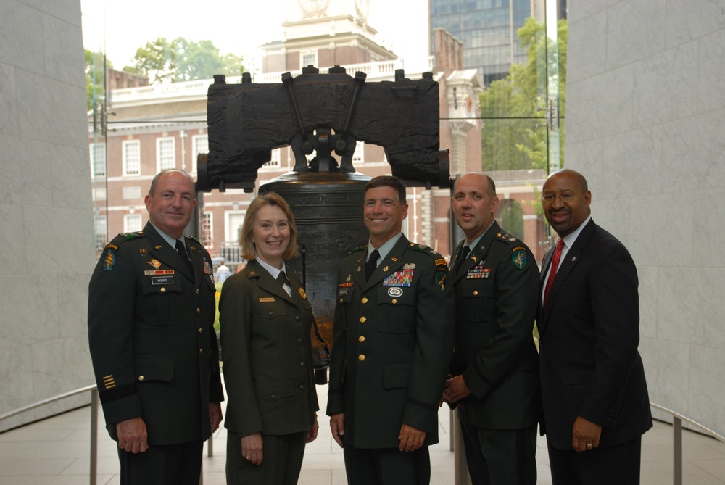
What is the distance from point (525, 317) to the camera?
8.82 ft

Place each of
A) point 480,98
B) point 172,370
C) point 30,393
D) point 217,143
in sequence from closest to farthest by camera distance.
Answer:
point 172,370 → point 217,143 → point 30,393 → point 480,98

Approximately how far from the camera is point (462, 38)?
111ft

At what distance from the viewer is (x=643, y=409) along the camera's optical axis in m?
2.70

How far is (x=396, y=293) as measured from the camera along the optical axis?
8.75 feet

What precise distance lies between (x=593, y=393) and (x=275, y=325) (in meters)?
1.19

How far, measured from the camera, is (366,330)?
2.68m

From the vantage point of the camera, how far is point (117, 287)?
2.59m

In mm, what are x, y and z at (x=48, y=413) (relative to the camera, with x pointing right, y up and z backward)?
(-2717, -1482, -6086)

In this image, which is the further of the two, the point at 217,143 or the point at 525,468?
the point at 217,143

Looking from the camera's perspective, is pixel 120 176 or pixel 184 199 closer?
pixel 184 199

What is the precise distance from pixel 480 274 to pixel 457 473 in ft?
4.88

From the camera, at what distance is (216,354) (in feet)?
9.71

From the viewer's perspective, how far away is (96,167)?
905 cm

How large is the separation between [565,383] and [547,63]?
780 cm

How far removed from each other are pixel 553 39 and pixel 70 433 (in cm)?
759

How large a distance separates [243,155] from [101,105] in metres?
6.23

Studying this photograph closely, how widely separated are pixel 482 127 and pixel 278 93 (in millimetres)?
9195

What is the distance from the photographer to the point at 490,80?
16250 mm

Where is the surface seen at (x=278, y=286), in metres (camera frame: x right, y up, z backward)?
(-0.32, -0.17, -2.70)

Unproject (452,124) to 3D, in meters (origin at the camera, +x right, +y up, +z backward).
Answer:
(1.73, 2.27, -13.47)

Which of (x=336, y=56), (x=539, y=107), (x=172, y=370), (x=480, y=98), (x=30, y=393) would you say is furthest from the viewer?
(x=336, y=56)

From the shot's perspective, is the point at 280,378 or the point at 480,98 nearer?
the point at 280,378
